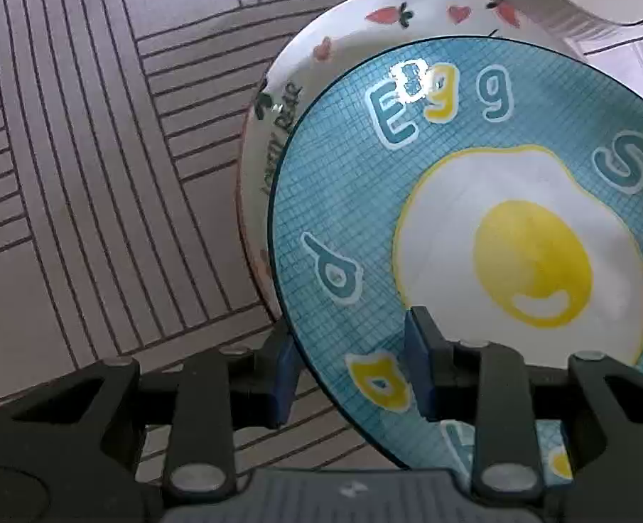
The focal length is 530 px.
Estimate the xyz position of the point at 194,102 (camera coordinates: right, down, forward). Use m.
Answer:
(-0.060, -0.073, 0.235)

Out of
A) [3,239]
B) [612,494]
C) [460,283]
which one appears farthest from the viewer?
[3,239]

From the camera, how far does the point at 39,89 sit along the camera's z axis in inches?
8.65

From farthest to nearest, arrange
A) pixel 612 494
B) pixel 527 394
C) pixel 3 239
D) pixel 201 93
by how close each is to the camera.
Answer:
pixel 201 93, pixel 3 239, pixel 527 394, pixel 612 494

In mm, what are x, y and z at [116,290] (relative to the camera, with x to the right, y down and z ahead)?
(-88, 14, 218)

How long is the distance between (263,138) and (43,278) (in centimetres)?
11.6

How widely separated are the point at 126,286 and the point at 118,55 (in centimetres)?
11.1

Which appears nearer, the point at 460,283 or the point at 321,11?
the point at 460,283

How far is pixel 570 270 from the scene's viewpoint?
193 mm

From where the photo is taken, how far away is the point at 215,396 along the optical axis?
0.085 m

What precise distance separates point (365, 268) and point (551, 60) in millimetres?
121

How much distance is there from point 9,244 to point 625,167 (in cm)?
27.3

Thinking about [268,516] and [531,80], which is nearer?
[268,516]

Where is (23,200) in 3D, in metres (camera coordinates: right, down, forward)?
(-0.136, -0.025, 0.213)

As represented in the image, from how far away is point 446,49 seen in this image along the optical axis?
0.193 meters

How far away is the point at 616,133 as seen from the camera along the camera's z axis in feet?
0.655

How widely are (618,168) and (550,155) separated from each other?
0.109 feet

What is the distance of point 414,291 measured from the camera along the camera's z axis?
17.8 cm

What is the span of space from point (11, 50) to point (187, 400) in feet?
0.748

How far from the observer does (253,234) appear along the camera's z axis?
191mm

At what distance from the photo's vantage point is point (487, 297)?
0.607 ft

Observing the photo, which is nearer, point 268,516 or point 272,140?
point 268,516

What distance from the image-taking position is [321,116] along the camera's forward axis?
0.572ft
